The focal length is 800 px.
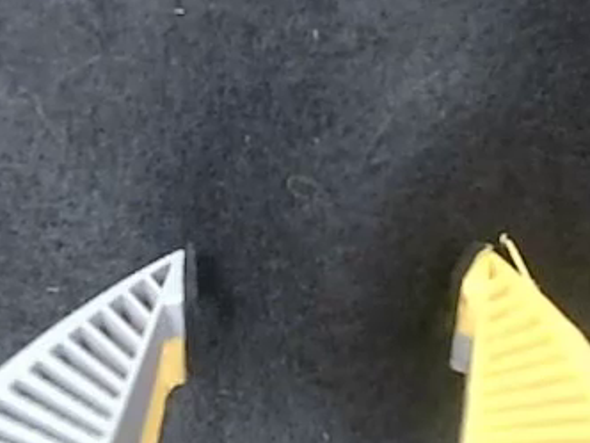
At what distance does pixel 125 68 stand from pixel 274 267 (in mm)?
41

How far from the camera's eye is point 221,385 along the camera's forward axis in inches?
5.73

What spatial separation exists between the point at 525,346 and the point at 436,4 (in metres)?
0.05

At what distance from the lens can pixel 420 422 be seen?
0.15 m

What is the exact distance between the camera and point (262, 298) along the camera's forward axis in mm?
139

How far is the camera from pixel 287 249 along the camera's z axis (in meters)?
0.14

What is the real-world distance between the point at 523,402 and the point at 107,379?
50 mm

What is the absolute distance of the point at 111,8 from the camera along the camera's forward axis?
120mm

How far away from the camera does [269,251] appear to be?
136mm

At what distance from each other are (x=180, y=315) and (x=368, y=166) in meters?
0.04

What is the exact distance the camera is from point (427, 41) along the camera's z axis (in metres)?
0.12

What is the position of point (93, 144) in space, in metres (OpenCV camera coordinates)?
(-0.033, -0.012, 0.129)

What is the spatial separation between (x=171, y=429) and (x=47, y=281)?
0.04 m

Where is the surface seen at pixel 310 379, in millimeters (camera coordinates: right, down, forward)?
(3, 28, 145)

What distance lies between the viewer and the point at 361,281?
5.43 inches

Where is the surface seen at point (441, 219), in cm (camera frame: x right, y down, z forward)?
(2.4, 0.0, 13.4)

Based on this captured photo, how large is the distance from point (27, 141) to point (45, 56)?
0.58 inches

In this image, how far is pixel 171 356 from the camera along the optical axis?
0.384 ft
